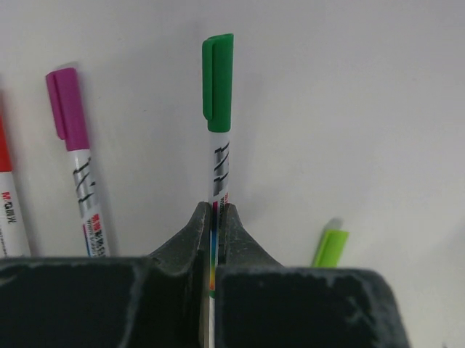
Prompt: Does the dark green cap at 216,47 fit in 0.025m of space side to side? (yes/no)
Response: Yes

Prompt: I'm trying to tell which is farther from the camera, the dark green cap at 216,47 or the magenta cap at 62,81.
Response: The magenta cap

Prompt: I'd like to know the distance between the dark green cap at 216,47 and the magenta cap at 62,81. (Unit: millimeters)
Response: About 81mm

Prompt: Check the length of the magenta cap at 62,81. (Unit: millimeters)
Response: About 39mm

